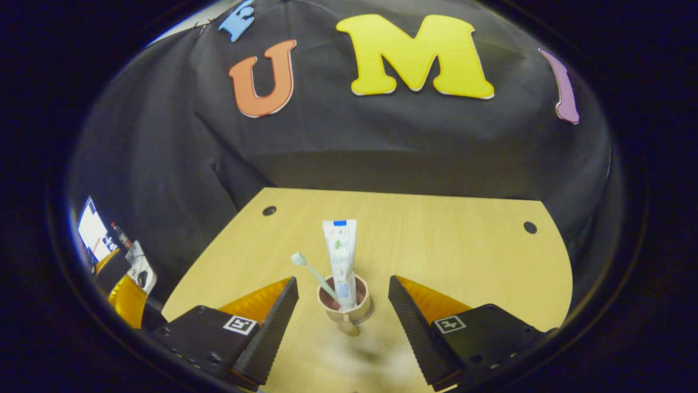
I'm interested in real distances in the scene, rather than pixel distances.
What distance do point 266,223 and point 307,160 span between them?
0.263 metres

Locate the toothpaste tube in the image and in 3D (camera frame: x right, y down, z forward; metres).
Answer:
(340,251), at (-0.011, 0.079, 0.228)

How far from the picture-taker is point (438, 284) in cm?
29.9

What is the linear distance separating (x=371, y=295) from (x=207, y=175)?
0.977 meters

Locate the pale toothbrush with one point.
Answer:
(310, 268)

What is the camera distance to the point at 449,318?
65 millimetres

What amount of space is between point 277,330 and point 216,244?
0.552m

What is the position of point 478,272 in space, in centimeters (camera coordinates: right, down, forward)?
(28.0, 18.2, 29.6)

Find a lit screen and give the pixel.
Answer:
[93,230]

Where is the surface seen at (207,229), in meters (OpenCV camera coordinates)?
(-0.796, 0.206, 0.804)

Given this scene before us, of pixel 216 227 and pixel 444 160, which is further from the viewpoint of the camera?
pixel 216 227

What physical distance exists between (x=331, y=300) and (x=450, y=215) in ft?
1.302

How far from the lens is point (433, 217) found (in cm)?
46.9

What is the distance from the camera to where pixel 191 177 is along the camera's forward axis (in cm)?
72.8

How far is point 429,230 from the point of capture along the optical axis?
0.433 metres

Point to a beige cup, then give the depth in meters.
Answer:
(344, 304), 0.236 meters

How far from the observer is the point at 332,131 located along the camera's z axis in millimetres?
494

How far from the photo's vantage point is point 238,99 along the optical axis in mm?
505

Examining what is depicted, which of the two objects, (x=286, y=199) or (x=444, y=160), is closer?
(x=444, y=160)

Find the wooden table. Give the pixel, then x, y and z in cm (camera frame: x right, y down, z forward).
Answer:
[447,236], at (24.3, 11.0, 40.2)

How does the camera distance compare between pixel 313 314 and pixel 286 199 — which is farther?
pixel 286 199

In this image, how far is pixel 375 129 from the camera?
0.449 meters
